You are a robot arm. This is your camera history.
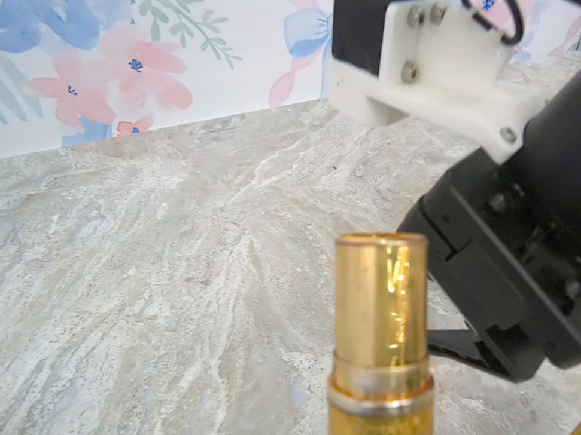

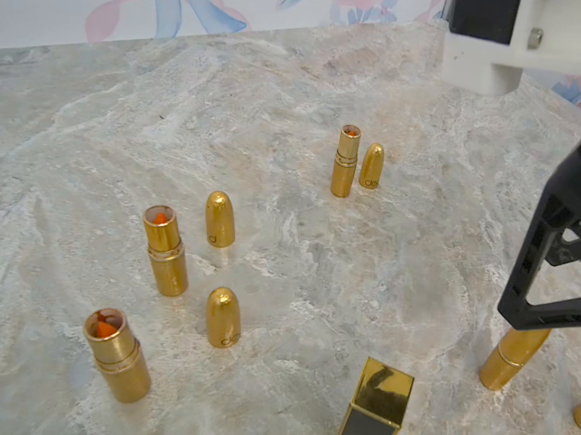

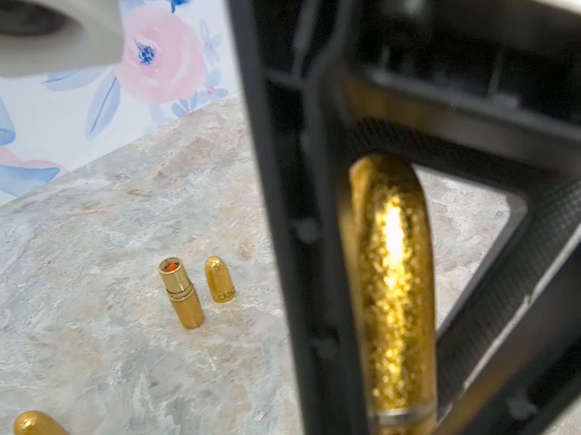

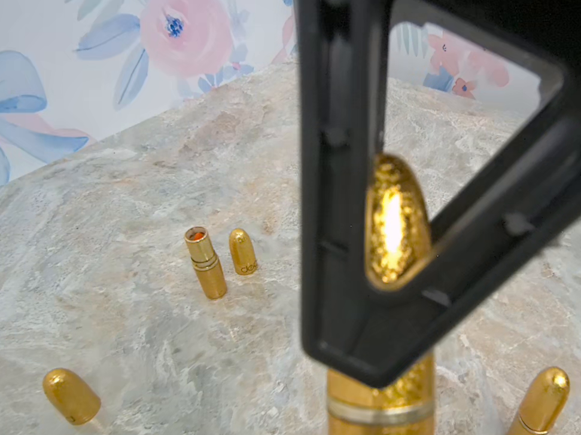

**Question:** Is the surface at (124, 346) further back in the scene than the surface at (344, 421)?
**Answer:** Yes.

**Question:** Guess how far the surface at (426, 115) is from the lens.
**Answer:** 54.9 centimeters.

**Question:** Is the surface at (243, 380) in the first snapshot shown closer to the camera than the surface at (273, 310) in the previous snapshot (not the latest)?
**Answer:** Yes.

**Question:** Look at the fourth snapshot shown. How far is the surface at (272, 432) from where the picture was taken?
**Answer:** 26.0 centimeters.

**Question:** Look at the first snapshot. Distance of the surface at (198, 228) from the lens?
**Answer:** 37.5 centimeters.

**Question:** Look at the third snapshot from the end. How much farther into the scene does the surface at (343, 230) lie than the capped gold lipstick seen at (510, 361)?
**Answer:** 11.7 centimeters.

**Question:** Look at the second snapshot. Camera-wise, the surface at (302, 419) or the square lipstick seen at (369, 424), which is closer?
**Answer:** The square lipstick seen at (369, 424).

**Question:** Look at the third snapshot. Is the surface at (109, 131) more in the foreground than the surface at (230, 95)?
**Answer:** Yes.

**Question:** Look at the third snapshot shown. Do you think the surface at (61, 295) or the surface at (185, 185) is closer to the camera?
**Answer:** The surface at (61, 295).

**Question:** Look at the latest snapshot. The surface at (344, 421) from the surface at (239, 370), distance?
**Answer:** 24.6 centimeters.

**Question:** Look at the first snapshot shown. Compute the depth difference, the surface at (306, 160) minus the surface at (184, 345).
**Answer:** 15.6 centimeters.

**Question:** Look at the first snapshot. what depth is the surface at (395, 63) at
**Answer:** 14.8 centimeters.

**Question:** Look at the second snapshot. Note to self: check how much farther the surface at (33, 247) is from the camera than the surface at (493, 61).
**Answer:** 15.1 centimeters.

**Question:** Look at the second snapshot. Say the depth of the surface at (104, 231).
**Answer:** 32.0 centimeters.

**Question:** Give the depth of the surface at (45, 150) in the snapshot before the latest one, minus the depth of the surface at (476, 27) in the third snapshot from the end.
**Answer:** 41.6 centimeters.

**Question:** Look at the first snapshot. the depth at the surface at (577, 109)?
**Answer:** 10.2 centimeters.

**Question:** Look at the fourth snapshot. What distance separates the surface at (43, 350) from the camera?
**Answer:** 34.0 centimeters.

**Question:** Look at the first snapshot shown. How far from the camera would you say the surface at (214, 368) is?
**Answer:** 27.0 centimeters.

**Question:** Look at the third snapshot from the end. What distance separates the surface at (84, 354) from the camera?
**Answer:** 25.5 centimeters.

